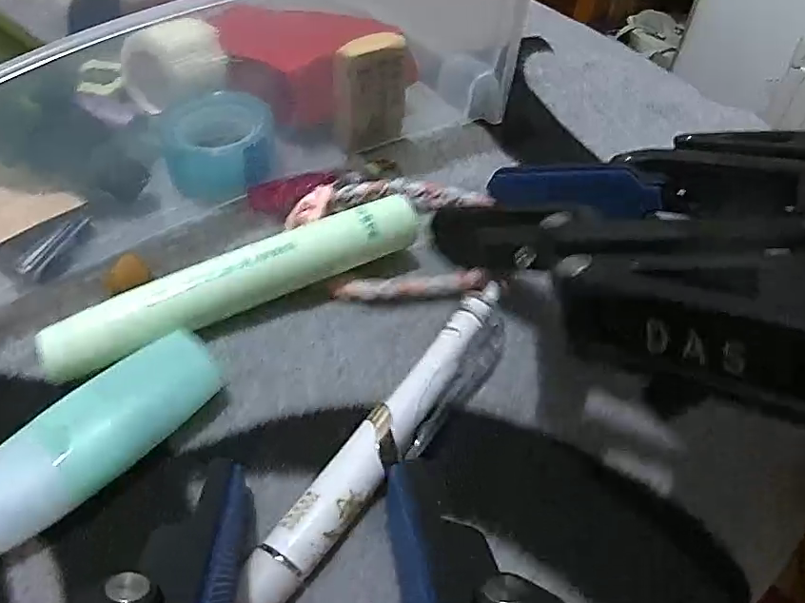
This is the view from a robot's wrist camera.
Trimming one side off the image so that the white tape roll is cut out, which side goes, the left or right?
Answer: Left.
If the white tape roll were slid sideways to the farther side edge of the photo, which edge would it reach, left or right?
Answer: Right.
